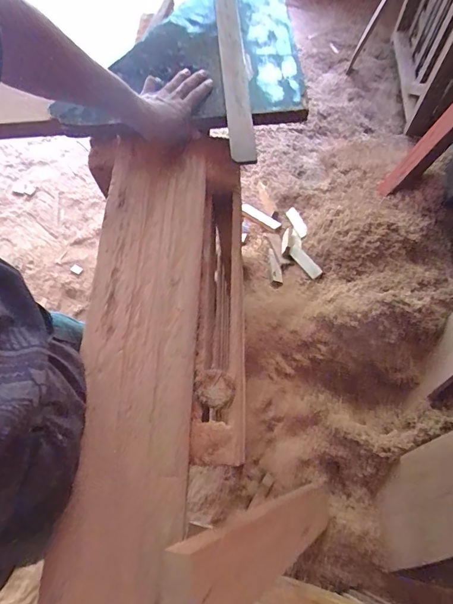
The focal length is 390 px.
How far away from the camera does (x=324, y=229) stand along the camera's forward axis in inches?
43.68

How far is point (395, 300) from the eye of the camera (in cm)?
94.0

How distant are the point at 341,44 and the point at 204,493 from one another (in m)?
1.518

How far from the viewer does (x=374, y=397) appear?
0.982 m

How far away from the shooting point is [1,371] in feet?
1.004

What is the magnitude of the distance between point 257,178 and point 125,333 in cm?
94.1

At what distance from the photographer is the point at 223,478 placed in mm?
1042

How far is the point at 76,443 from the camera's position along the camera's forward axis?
424 millimetres

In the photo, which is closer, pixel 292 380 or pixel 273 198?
pixel 292 380

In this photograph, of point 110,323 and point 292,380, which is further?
point 292,380

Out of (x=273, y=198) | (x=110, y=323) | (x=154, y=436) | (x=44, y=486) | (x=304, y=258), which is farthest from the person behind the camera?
(x=273, y=198)

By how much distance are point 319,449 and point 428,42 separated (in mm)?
1044

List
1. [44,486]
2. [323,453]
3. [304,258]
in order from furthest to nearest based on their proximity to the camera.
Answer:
[304,258]
[323,453]
[44,486]

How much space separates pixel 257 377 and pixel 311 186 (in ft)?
2.177

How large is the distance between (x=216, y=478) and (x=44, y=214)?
1.106 metres

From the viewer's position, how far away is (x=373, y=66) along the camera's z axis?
127.3 cm

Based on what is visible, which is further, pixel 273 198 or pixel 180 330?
pixel 273 198

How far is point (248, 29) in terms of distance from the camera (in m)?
0.694

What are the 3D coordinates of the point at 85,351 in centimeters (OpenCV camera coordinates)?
(-19.4, 6.8, 53.8)

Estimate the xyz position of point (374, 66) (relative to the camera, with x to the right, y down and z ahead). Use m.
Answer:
(0.483, -0.769, 1.279)

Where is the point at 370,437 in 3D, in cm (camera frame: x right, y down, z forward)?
(34.3, 32.3, 93.4)

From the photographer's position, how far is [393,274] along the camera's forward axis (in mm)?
1011

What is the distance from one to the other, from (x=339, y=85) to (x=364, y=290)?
820 millimetres
